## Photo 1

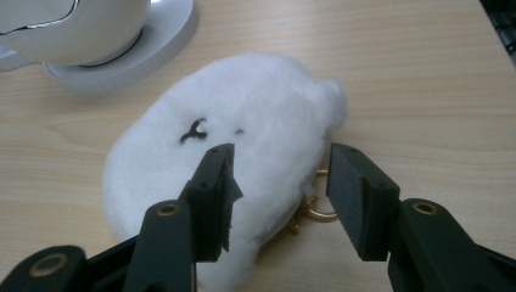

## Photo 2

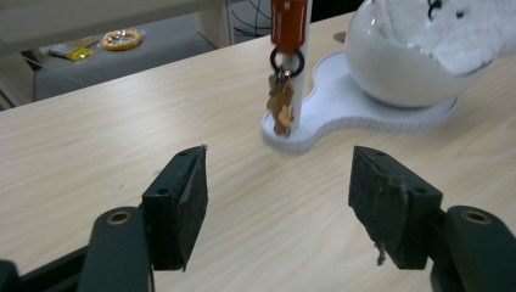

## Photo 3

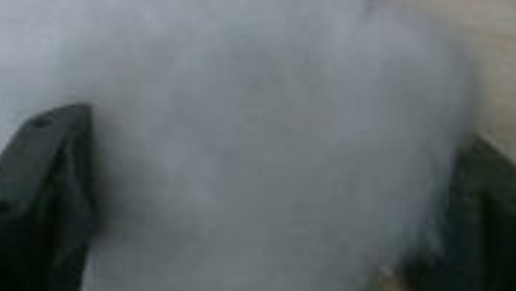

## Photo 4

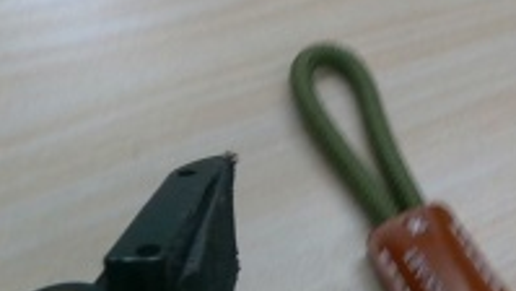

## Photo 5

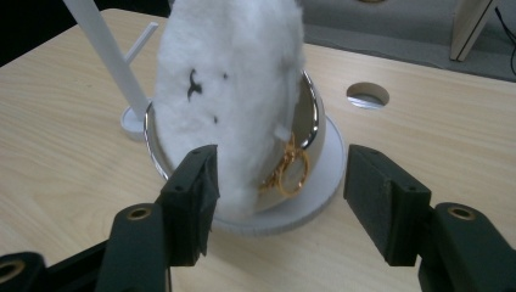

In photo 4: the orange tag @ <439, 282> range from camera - 0.122 metres
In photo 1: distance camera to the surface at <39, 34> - 0.189 metres
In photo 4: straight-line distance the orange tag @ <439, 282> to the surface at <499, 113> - 0.074 metres
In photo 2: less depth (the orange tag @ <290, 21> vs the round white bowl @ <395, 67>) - the orange tag
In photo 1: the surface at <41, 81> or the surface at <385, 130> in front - the surface at <385, 130>
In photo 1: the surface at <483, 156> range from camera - 0.143 metres
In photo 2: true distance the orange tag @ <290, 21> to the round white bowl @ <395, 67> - 0.111 metres
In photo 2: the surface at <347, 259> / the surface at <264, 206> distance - 0.073 metres
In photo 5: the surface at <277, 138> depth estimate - 0.131 metres
